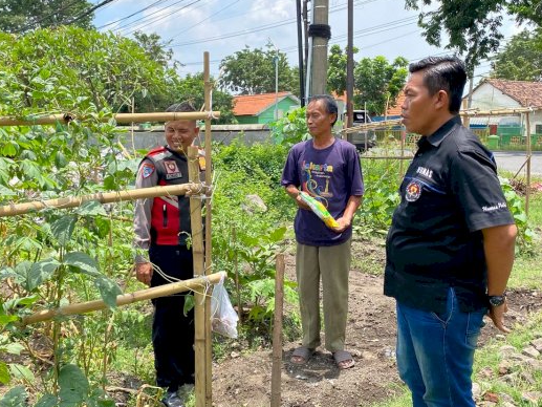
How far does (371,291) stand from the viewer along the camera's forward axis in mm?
5441

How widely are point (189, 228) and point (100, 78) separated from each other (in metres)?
2.48

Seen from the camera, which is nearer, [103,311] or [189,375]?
[103,311]

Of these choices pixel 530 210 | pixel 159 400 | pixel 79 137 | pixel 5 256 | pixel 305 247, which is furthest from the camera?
pixel 530 210

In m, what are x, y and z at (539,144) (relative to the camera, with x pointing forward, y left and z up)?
(26.91, -12.11, 2.68)

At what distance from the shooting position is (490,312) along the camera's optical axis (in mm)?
2237

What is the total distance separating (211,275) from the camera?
2443mm

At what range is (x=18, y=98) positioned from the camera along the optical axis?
2234mm

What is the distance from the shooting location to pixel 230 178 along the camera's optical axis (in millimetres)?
5005

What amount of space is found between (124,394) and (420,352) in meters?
1.79

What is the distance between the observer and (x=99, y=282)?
5.94ft

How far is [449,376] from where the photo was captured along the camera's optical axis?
2.18 m

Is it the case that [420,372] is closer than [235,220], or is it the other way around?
[420,372]

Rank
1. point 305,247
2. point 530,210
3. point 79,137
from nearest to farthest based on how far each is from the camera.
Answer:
point 79,137 → point 305,247 → point 530,210

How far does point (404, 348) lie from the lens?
2.43 metres

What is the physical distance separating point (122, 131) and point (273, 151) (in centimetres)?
935

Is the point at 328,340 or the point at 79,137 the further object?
the point at 328,340

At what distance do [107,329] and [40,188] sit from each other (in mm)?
670

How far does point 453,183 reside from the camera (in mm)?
2091

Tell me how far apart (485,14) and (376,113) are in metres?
12.7

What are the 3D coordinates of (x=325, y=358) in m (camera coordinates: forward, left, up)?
(3.88, -0.36, -1.01)

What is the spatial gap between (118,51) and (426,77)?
385 centimetres

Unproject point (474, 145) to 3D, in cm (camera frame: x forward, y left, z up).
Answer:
(212, -72, 21)
